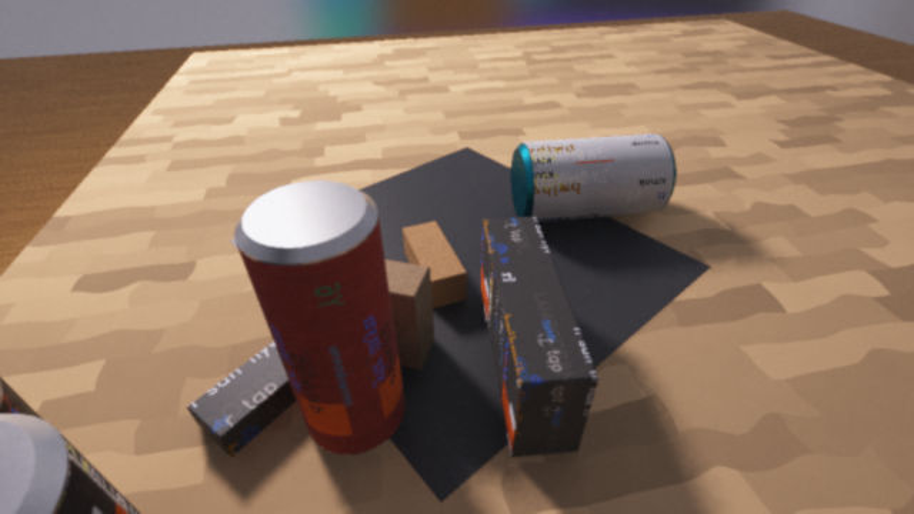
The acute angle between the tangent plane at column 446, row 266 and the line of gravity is 90 degrees.
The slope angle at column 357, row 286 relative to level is 90 degrees.
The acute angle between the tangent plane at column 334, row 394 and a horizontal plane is 90 degrees.
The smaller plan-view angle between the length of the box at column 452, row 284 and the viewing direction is 20 degrees.
